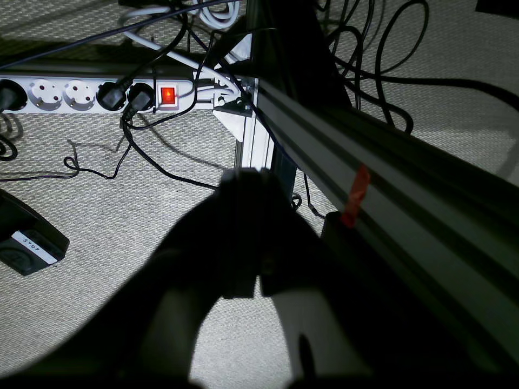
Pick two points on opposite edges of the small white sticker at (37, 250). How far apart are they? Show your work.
Physical span ≈ 10.2 cm
Edges: (14, 233), (54, 262)
Apparent span = √((54 − 14)² + (262 − 233)²) = 49 px
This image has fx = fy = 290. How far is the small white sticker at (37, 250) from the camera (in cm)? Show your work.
Depth = focal length × physical span ÷ apparent span = 290 × 10.2 ÷ 49 = 60.4 cm
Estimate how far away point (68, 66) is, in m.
0.466
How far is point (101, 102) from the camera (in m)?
0.468
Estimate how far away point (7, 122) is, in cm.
55.0
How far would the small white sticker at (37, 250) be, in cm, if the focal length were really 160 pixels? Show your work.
Depth = focal length × physical span ÷ apparent span = 160 × 10.2 ÷ 49 = 33.3 cm
